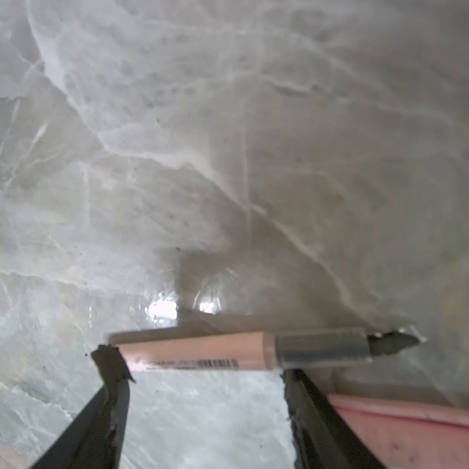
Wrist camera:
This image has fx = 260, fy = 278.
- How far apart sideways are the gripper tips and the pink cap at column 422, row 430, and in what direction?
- 6.5 centimetres to the right
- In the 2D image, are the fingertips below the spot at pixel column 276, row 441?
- no
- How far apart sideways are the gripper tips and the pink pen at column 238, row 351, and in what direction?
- 1.2 centimetres to the right
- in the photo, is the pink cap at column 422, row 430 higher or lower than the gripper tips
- lower
